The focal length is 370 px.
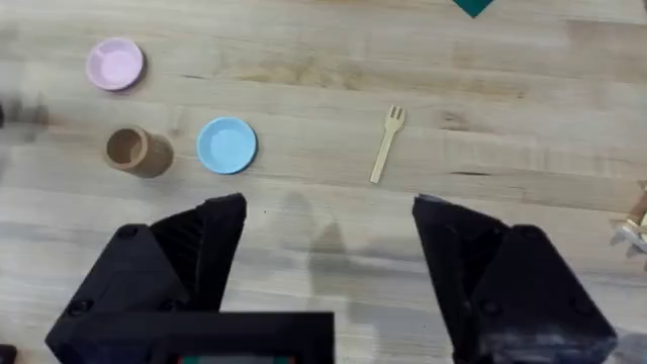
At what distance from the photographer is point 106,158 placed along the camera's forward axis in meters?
0.445

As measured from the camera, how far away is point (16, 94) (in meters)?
0.523

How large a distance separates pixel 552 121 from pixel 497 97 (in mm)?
79

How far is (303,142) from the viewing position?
0.502 m

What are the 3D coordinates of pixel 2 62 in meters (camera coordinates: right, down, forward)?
(-0.470, -0.166, 0.533)

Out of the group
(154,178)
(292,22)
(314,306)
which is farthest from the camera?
(292,22)

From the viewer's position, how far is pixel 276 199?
48.9 cm

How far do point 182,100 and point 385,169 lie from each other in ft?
0.977

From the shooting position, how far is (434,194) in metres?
0.484

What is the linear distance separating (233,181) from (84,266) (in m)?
0.220

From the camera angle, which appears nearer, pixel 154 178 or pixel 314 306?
pixel 314 306

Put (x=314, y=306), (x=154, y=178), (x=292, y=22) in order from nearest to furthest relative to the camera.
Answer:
(x=314, y=306) < (x=154, y=178) < (x=292, y=22)

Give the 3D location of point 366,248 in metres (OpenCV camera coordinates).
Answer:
(0.049, 0.092, 0.474)

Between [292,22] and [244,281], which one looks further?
[292,22]

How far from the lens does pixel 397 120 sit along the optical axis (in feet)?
1.637

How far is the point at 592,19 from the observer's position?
52.6 cm

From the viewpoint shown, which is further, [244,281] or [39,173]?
[39,173]

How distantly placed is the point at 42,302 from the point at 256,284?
275 millimetres

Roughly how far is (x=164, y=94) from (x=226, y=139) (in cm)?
11.5

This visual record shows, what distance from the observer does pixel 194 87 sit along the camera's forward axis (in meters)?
0.520

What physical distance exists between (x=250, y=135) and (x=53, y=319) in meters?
0.341

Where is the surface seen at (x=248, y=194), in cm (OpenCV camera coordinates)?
(-10.6, 2.4, 49.1)

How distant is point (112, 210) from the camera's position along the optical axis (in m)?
0.491
